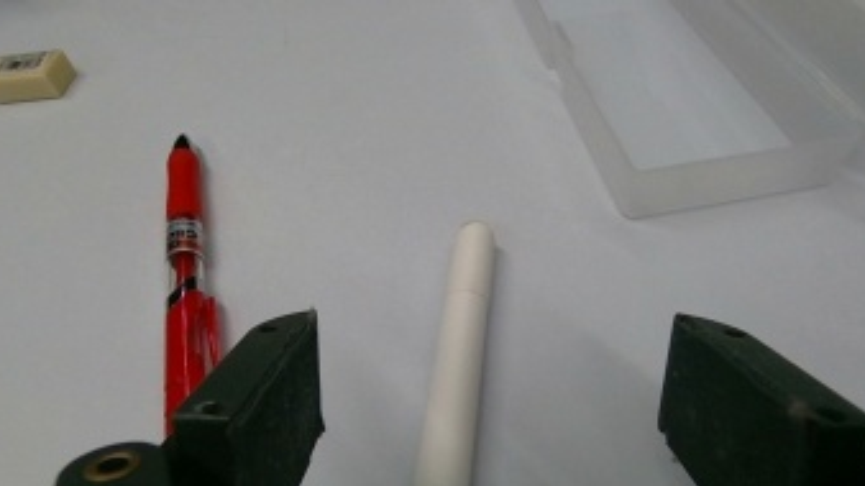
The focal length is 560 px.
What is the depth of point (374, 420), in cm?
14.3
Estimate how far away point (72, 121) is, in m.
0.25
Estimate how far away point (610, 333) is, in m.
0.15
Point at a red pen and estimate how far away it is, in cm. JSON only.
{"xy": [185, 290], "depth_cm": 16.6}
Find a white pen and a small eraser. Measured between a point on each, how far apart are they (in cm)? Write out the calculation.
White pen: pixel (454, 395), depth ≈ 13.7 cm
Small eraser: pixel (26, 75), depth ≈ 25.3 cm
Gap in the image plane ≈ 23.1 cm
Depth gap = 25.3 − 13.7 = 11.6 cm
Distance = √(gap in the image plane² + depth gap²) = √(23.1² + 11.6²) = 25.8 cm
